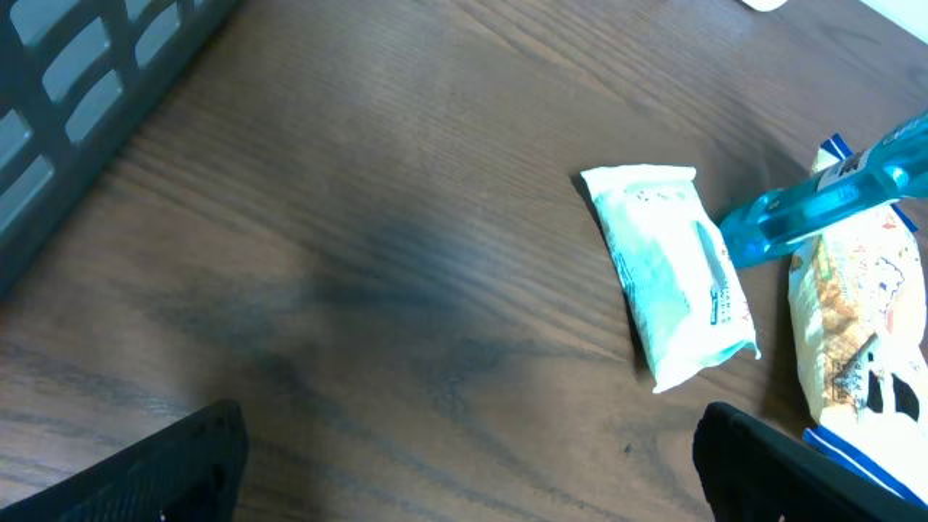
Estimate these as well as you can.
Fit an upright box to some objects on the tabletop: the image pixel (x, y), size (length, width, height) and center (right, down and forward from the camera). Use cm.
1. white object: [677, 276], [12.0, 5.9, 3.8], [10.8, 0.4, 25.2] cm

